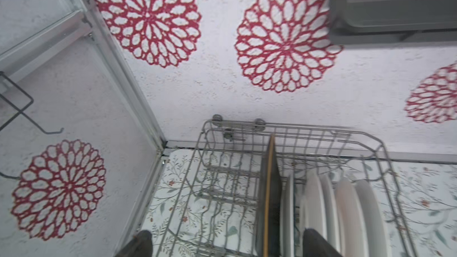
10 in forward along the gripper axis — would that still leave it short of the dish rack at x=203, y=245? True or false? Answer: False.
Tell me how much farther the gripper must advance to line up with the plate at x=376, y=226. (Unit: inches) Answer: About 4.3 in.
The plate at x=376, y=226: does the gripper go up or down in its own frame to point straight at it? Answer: Down.
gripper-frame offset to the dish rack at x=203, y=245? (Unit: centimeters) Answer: 5.4 cm left, 31.1 cm down and 20.9 cm forward.
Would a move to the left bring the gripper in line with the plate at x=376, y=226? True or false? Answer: False.
